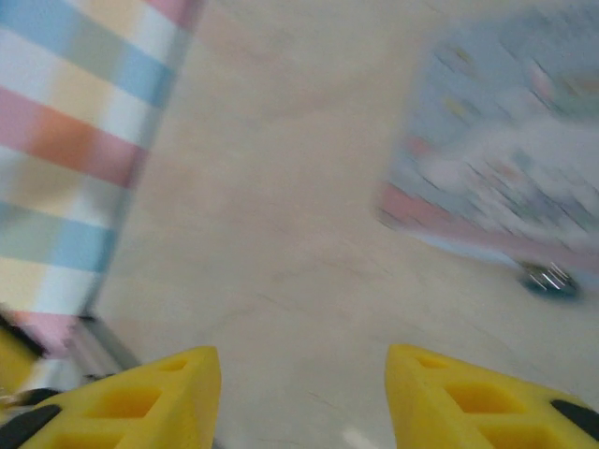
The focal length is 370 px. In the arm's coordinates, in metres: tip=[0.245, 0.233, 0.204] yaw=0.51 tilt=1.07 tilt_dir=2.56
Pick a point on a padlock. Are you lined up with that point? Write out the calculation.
Padlock: at (551, 279)
Going straight down, the gripper lands at: (498, 379)
Offset right in the picture ≈ 0.041 m
Offset up in the picture ≈ 0.054 m
Picture right, in the arm's axes = (cos(yaw), sin(yaw)) = (cos(0.51), sin(0.51)) = (0.873, 0.488)
Picture up, in the arm's axes = (-sin(yaw), cos(yaw)) = (-0.488, 0.873)
Move = offset right × picture right + offset up × picture up = 0.041 × (0.873, 0.488) + 0.054 × (-0.488, 0.873) = (0.009, 0.067) m
Target = tip + move = (0.245, 0.233) + (0.009, 0.067) = (0.254, 0.300) m
Length of the move = √(0.009² + 0.067²) = 0.068 m
Lined up (within 0.02 m)? 0.068 ≥ 0.02, so no
